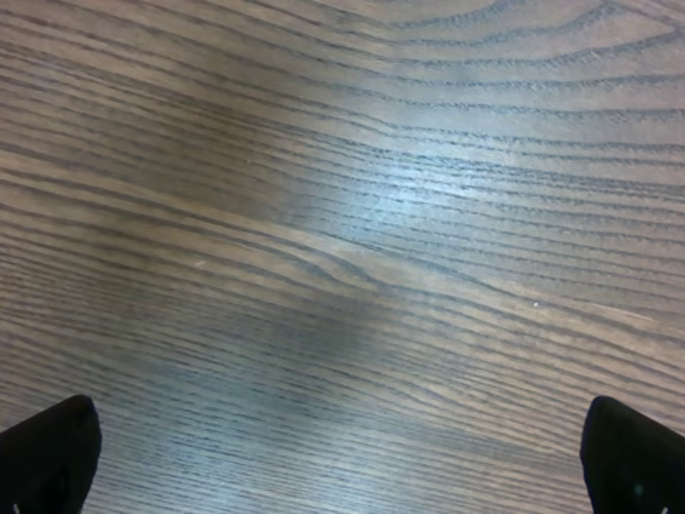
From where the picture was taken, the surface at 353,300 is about 20 centimeters away.
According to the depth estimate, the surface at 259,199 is 19 centimeters from the camera.
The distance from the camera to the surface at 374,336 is 20 centimeters.
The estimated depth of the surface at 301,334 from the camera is 20 centimeters.
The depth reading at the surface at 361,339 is 20 centimeters.
